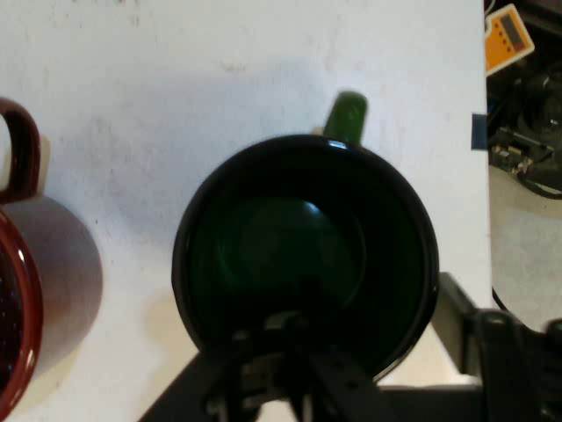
Prompt: Let me know the depth of the green mug @ (x=303, y=255).
(1) 21.0 cm (2) 13.7 cm (3) 8.9 cm
Response: 1

Prompt: Let me know the depth of the spot at (x=507, y=272).
(1) 305.5 cm (2) 163.3 cm (3) 87.3 cm (4) 46.6 cm
Response: 3

Prompt: Let me know the depth of the spot at (x=171, y=299).
(1) 25.6 cm (2) 18.0 cm
Response: 1

Prompt: Let me know the depth of the spot at (x=533, y=259).
(1) 131.9 cm (2) 87.3 cm (3) 199.5 cm (4) 57.7 cm
Response: 2

Prompt: Let me know the depth of the spot at (x=73, y=165).
(1) 5.3 cm (2) 11.6 cm (3) 2.4 cm (4) 25.2 cm
Response: 4

Prompt: Let me know the depth of the spot at (x=446, y=176).
(1) 25.6 cm (2) 40.8 cm
Response: 1

Prompt: Please tell me the depth of the spot at (x=313, y=92) as seen from the camera.
(1) 48.9 cm (2) 25.3 cm (3) 13.0 cm
Response: 2

